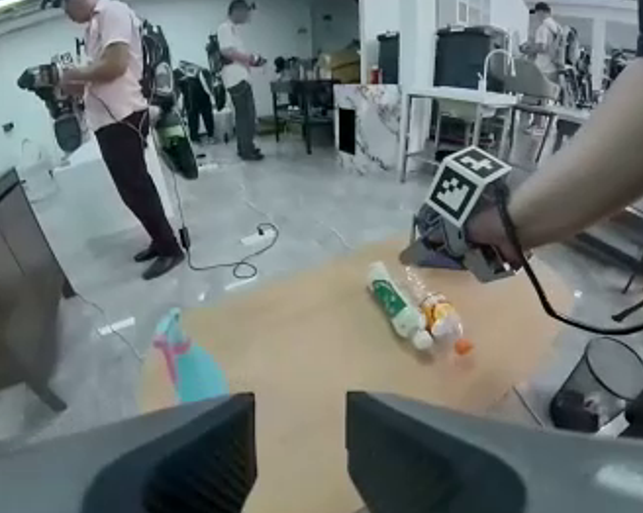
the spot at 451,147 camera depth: 2470 millimeters
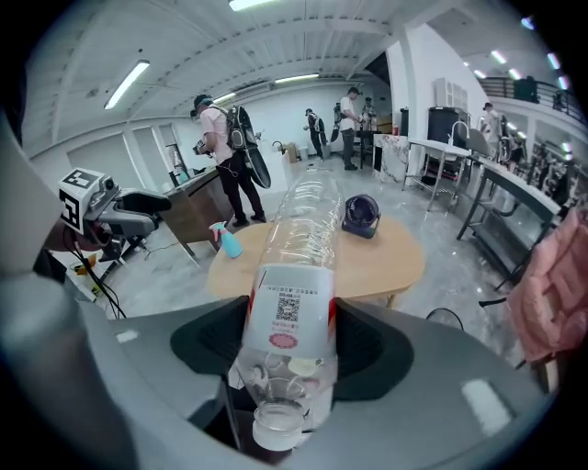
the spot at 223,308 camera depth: 64 millimeters
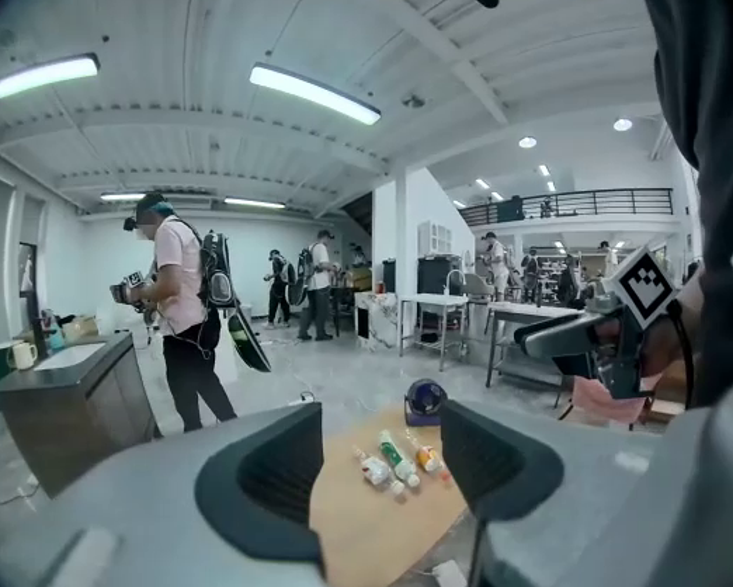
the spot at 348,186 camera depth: 3955 millimeters
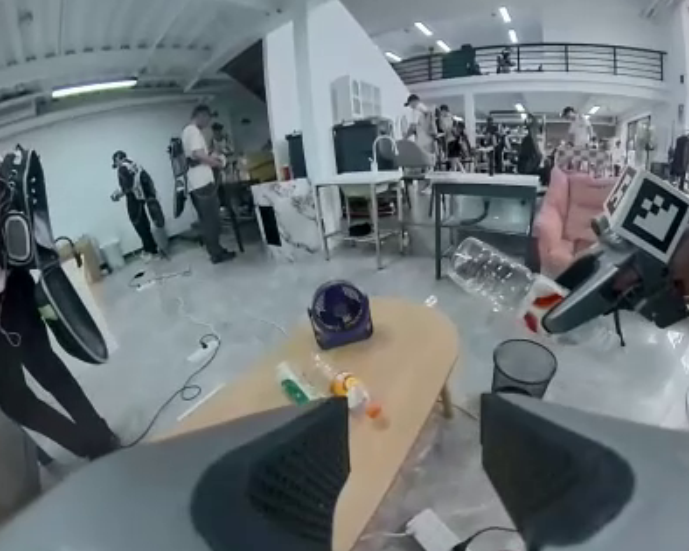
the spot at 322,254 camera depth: 2898 millimeters
